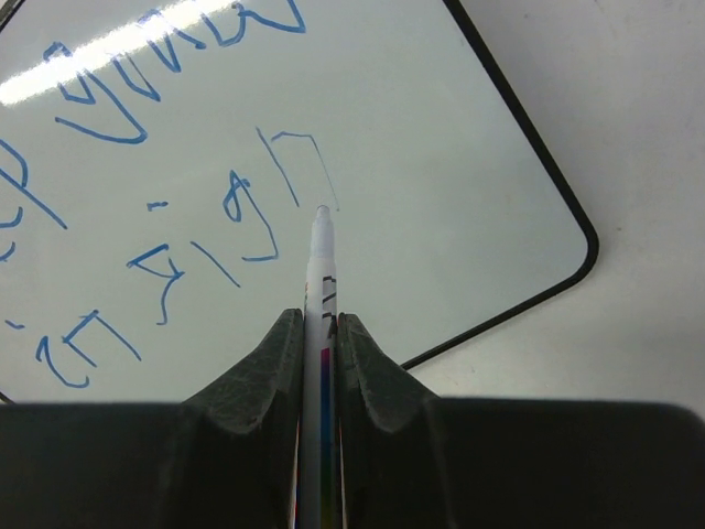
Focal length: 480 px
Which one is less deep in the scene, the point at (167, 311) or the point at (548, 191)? point at (548, 191)
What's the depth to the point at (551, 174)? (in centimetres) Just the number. 24.5
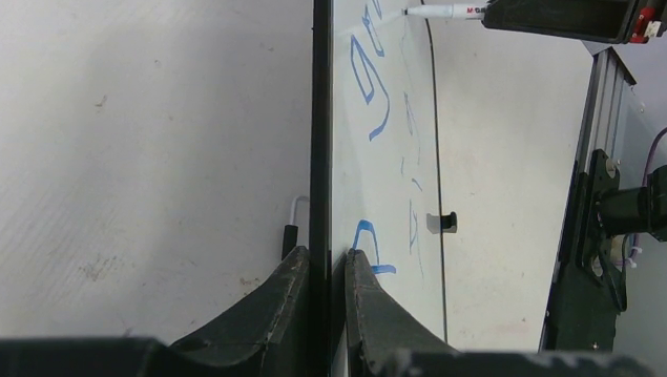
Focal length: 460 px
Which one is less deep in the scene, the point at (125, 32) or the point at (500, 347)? point at (125, 32)
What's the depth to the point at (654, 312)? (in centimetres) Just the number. 68.7
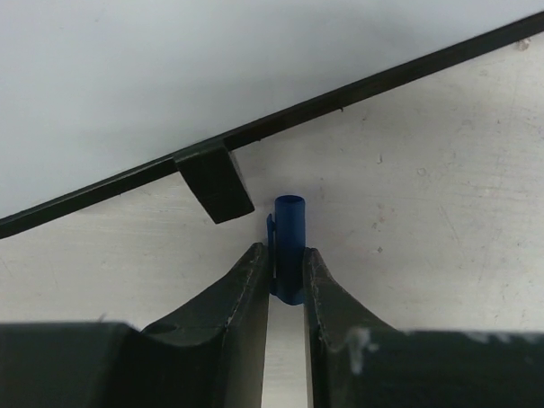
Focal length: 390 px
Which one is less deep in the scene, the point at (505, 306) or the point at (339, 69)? point at (339, 69)
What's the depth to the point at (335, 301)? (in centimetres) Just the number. 8.9
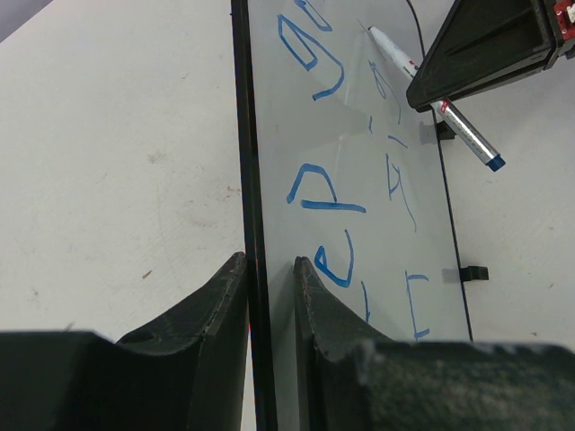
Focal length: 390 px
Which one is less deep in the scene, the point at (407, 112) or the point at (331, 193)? point at (331, 193)
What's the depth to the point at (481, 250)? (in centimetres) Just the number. 38.9
